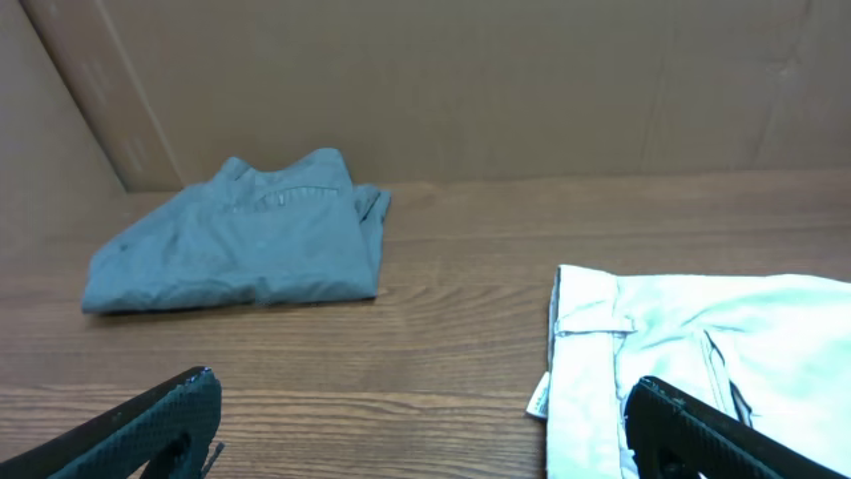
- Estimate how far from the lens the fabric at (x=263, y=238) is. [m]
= 0.437
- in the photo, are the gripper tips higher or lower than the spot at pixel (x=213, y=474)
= higher
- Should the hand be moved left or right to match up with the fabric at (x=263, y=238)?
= left
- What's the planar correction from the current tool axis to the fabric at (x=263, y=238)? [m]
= left by 0.165 and down by 0.118
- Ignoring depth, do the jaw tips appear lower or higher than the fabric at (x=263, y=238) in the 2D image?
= lower
